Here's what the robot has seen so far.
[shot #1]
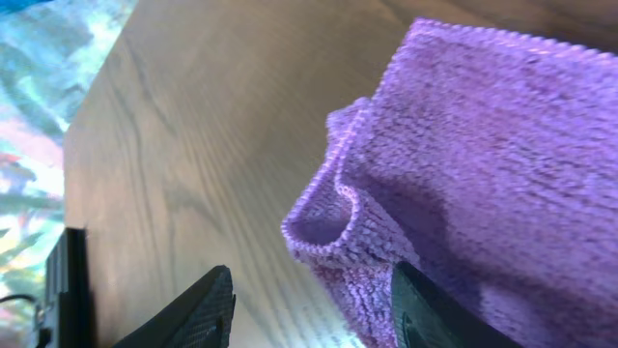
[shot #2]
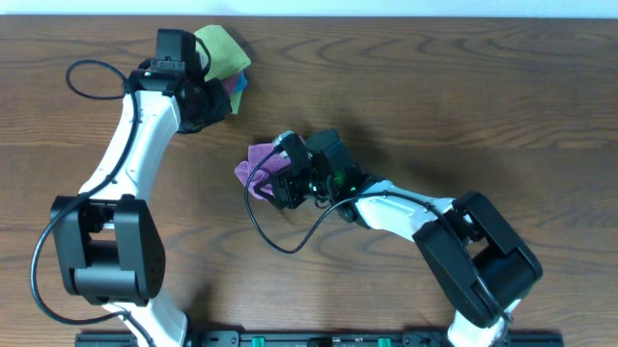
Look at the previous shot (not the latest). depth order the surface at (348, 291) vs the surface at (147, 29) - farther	The surface at (147, 29).
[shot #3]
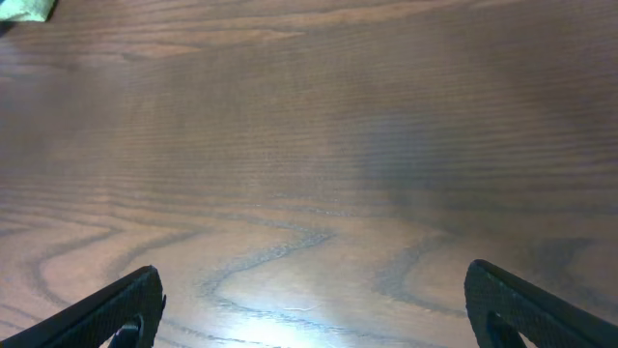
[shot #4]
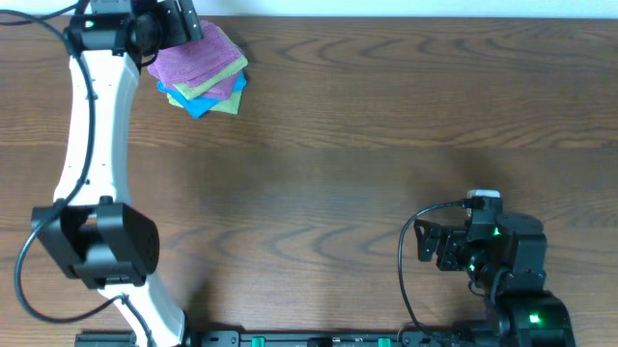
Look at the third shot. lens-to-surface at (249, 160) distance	264 millimeters.
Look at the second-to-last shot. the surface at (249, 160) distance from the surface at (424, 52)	166 millimeters.
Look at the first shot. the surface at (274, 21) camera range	267 millimeters.
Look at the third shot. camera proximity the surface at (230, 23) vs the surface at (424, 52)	The surface at (424, 52).
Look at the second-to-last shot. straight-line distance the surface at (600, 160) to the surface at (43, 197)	474 millimeters.
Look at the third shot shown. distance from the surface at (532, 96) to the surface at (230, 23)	269 millimeters.
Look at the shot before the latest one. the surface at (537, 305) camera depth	66 millimeters.
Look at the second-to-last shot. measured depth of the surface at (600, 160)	196 millimeters.
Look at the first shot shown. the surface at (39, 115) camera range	837 millimeters.
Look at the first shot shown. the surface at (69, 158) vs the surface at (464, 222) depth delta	476 millimeters.
